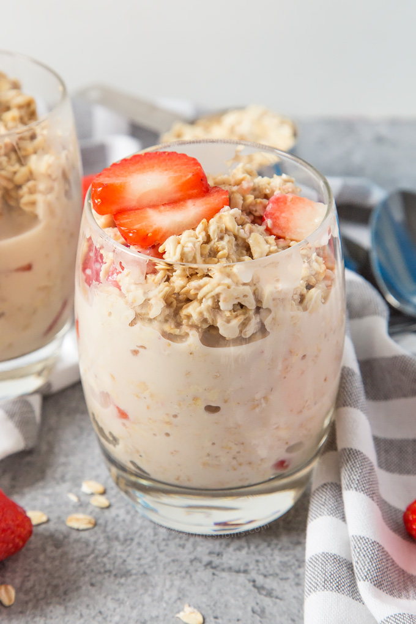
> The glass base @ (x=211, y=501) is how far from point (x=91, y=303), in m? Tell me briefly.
About 0.074m apart.
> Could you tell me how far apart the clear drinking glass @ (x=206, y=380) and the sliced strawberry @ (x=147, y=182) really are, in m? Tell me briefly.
Somewhere around 0.063m.
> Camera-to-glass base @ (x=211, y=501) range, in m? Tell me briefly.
Close to 0.335m.
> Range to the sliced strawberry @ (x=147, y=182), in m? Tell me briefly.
Around 0.318m.
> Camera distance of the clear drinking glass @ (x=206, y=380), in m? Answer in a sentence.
That's 0.303m.
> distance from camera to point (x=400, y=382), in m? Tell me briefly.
Estimated at 0.395m.
